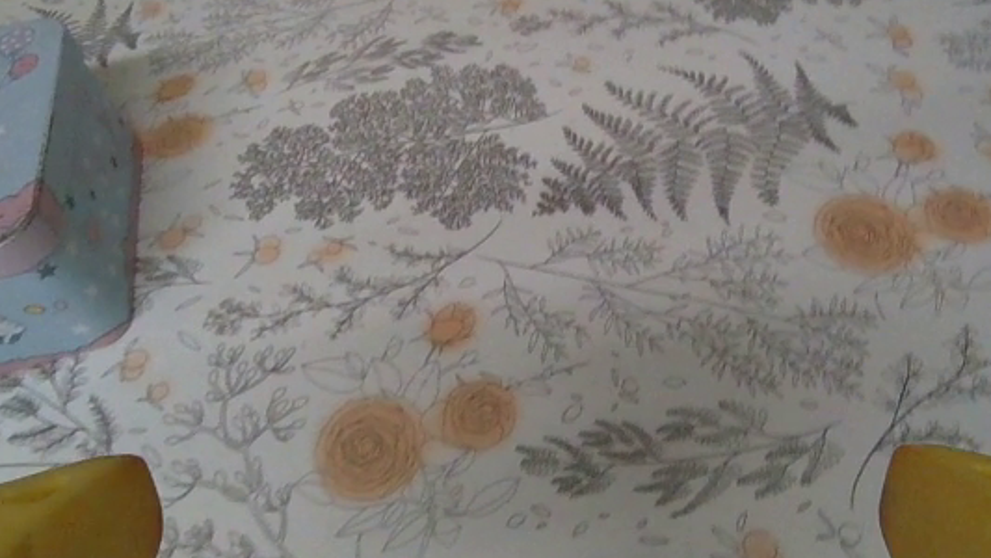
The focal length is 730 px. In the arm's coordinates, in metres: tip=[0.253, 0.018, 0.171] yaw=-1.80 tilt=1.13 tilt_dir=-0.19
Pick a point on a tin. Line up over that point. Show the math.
Tin: at (4, 214)
Going straight down, the gripper lands: below the image
Error right in the image ~ -0.182 m
Error up in the image ~ 0.127 m
Image right, in the arm's axes = (cos(yaw), sin(yaw)) = (cos(-1.80), sin(-1.80)) = (-0.227, -0.974)
Image up, in the arm's axes = (-sin(yaw), cos(yaw)) = (0.974, -0.227)
Move = error right * image right + error up * image up = -0.182 * (-0.227, -0.974) + 0.127 * (0.974, -0.227) = (0.165, 0.148) m
Goal = tip + move = (0.253, 0.018) + (0.165, 0.148) = (0.418, 0.166) m
Length of the move = sqrt(0.165**2 + 0.148**2) = 0.222 m
Lined up already (within 0.02 m)? 0.222 >= 0.02, so no
